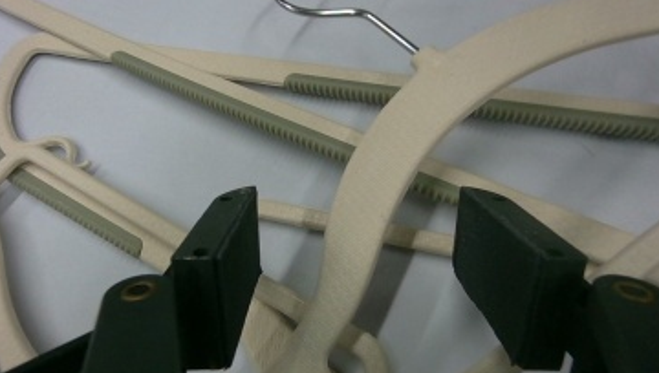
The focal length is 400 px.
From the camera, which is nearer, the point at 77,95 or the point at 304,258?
the point at 304,258

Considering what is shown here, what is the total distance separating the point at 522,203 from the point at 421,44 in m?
0.075

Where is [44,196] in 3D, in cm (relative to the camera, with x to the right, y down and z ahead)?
(-10.5, 0.4, 14.5)

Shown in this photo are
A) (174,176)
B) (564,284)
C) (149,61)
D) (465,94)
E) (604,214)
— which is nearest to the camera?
(564,284)

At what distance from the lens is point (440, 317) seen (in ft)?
0.368

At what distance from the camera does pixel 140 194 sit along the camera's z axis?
0.142 m

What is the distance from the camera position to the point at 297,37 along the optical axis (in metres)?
0.168

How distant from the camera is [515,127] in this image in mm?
136

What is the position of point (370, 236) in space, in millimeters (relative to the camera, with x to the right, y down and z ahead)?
(9, 11, 90)

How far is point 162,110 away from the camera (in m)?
0.158

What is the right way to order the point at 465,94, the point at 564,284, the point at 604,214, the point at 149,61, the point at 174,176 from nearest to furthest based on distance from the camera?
the point at 564,284 < the point at 465,94 < the point at 604,214 < the point at 174,176 < the point at 149,61

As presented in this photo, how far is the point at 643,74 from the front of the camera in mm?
141

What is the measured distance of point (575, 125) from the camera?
132 millimetres

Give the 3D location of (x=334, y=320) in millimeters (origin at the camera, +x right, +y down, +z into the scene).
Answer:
(1, 36, 107)

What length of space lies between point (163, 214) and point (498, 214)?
0.354 feet

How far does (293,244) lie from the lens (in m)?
0.127

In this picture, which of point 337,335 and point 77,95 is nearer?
point 337,335

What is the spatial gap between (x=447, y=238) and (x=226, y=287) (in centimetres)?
7.3

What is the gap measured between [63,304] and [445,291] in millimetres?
121

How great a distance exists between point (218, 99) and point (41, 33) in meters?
0.110

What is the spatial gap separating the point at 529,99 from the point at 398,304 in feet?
0.270

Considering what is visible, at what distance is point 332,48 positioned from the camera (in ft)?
0.533

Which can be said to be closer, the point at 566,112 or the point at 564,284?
the point at 564,284
